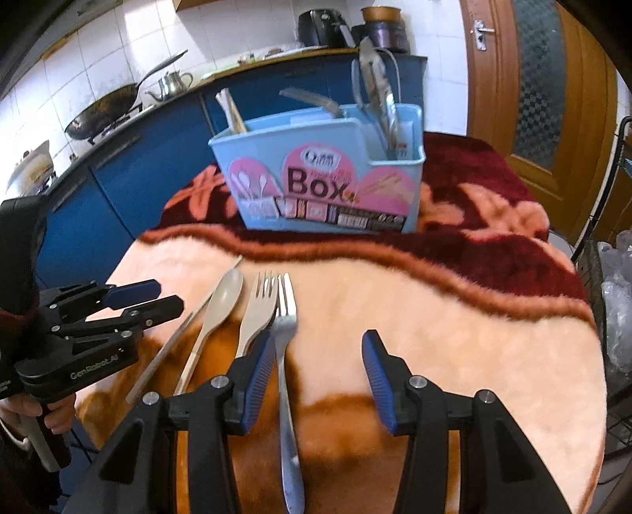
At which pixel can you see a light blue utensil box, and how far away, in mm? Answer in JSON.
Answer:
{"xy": [316, 174], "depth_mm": 186}

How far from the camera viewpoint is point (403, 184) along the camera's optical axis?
17.7 centimetres

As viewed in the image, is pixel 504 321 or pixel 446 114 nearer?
pixel 504 321

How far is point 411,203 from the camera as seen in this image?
190 mm

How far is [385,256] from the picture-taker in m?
0.195

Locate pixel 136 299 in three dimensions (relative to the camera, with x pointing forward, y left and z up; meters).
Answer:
(0.168, 0.158, -0.022)

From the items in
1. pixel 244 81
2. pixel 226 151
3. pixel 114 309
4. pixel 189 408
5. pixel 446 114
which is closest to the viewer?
pixel 189 408

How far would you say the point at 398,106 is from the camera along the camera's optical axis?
17.1 cm

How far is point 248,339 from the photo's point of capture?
0.159m

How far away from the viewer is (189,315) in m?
0.188

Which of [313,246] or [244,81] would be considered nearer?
[313,246]

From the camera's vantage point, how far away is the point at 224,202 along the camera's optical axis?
1.031ft

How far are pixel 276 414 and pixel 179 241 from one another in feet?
0.791

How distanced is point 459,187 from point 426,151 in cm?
11.7

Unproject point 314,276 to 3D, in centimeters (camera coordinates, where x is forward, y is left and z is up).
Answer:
(19.4, 0.2, -0.2)

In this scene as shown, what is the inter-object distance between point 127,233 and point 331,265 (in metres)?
0.710

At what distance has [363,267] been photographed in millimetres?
191

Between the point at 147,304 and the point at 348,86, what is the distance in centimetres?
104.8

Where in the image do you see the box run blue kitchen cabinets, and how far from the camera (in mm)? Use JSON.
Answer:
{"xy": [149, 157], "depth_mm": 507}
